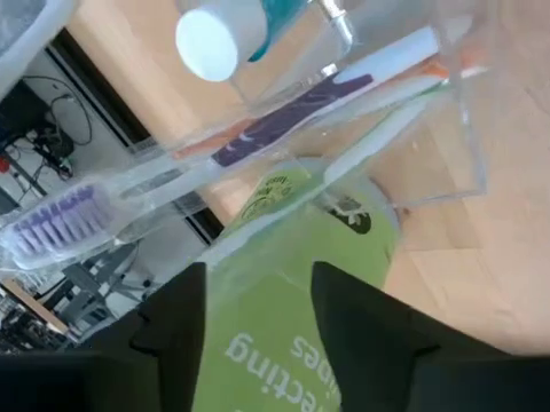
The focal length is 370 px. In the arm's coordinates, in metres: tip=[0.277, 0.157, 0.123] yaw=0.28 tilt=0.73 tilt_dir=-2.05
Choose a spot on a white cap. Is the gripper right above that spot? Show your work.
White cap: at (224, 28)
Where the gripper would land: (381, 79)
Gap right in the image ≈ -0.032 m
Gap up in the image ≈ 0.053 m
Image right, in the arm's axes = (cos(yaw), sin(yaw)) = (cos(0.28), sin(0.28)) = (0.961, 0.276)
Image up, in the arm's axes = (-sin(yaw), cos(yaw)) = (-0.276, 0.961)
Move = gap right × image right + gap up × image up = -0.032 × (0.961, 0.276) + 0.053 × (-0.276, 0.961) = (-0.045, 0.042) m
Goal = tip + move = (0.277, 0.157) + (-0.045, 0.042) = (0.232, 0.199) m
Length of the move = √((-0.045)² + 0.042²) = 0.062 m
Lined up (within 0.02 m)? 0.062 ≥ 0.02, so no
